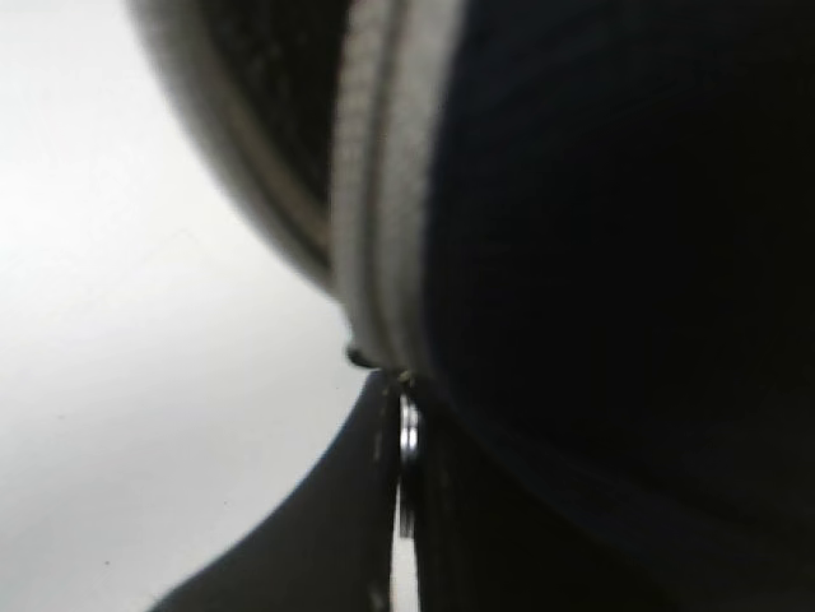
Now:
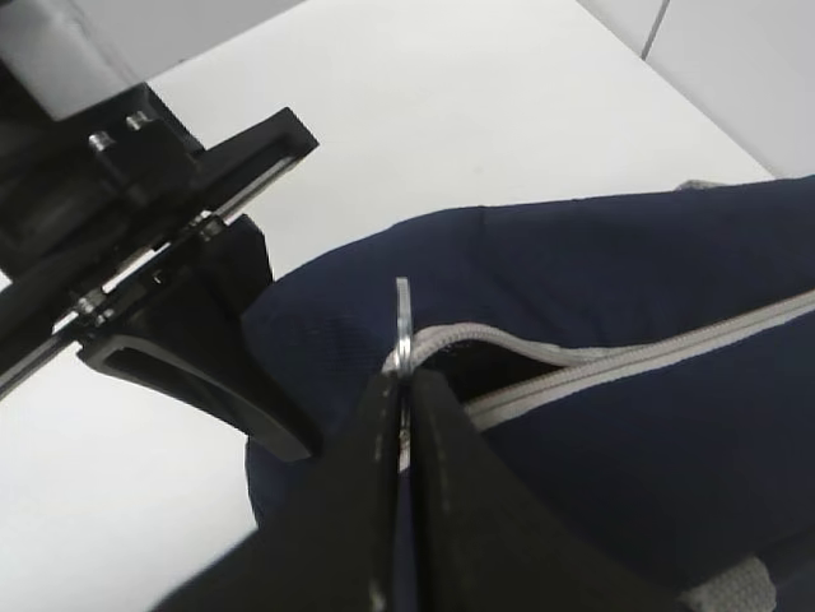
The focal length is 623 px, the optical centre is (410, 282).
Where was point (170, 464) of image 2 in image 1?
[226, 238]
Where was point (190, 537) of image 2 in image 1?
[255, 340]
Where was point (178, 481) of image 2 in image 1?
[239, 261]
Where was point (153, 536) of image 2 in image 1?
[198, 338]
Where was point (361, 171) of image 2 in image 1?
out of view
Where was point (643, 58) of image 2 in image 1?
out of view
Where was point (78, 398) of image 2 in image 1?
[100, 159]
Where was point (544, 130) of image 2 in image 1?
out of view
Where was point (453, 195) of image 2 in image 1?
out of view
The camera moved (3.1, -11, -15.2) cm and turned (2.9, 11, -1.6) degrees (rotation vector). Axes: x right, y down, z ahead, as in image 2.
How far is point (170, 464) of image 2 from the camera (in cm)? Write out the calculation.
In image 1: (226, 238)
Lens distortion: small
Corrected for the turn = (226, 238) rotated by (-2.9, -11, 1.6) degrees = (88, 260)
Disparity in y = 260 - 464 = -204 px
Pixels from centre = 260 - 282 = -22 px
Depth = (focal length * move down - pixels from centre * move ahead) / disparity = (623 * (-11) - (-22) * (-15.2)) / (-204) = (-6853 - 334.4) / (-204) = -7187.4 / (-204) = 35.2 cm
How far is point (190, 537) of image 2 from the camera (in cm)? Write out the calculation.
In image 1: (255, 340)
Lens distortion: small
Corrected for the turn = (255, 340) rotated by (-2.9, -11, 1.6) degrees = (116, 371)
Disparity in y = 371 - 537 = -166 px
Pixels from centre = 371 - 282 = 89 px
Depth = (focal length * move down - pixels from centre * move ahead) / disparity = (623 * (-11) - 89 * (-15.2)) / (-166) = (-6853 - (-1352.8)) / (-166) = -5500.2 / (-166) = 33.1 cm
